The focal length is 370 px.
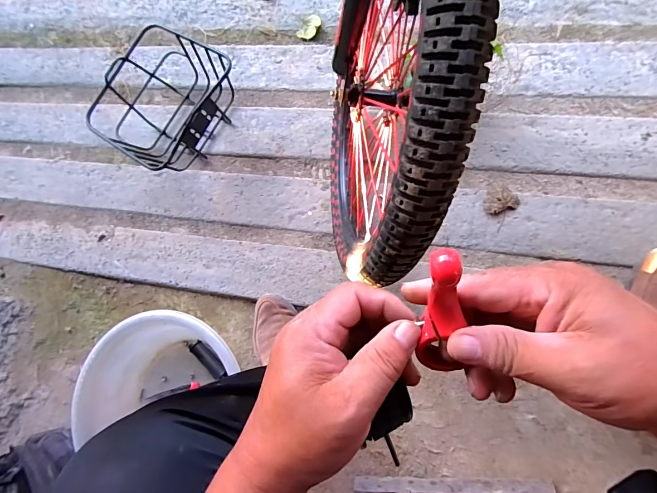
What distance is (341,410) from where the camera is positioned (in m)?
0.192

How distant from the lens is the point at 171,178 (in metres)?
0.818

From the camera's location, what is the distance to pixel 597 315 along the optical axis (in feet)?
0.576

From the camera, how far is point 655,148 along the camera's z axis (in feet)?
2.049

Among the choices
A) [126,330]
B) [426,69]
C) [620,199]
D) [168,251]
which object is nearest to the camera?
[426,69]

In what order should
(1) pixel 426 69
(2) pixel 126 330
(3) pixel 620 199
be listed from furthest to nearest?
(2) pixel 126 330
(3) pixel 620 199
(1) pixel 426 69

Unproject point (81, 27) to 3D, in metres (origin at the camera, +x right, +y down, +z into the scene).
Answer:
(-0.597, -0.529, 0.888)

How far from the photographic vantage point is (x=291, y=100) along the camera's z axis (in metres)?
0.782

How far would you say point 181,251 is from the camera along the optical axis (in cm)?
79.1

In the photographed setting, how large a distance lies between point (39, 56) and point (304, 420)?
1.130 m

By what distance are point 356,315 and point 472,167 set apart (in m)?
0.553

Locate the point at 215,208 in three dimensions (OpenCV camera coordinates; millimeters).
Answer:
(-243, -82, 790)

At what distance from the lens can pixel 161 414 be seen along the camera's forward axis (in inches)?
12.83

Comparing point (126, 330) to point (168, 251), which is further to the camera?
point (168, 251)

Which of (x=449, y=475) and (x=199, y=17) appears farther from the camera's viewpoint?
(x=199, y=17)

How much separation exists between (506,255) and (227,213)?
0.555 meters

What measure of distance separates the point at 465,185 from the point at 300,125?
0.355 m

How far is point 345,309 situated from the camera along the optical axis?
8.65 inches

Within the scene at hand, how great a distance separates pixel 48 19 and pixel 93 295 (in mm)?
690

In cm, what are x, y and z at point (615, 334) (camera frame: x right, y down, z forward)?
(13.3, 4.1, 16.9)

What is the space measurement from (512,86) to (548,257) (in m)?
0.326

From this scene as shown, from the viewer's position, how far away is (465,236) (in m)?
0.671

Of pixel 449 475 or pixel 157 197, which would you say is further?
pixel 157 197
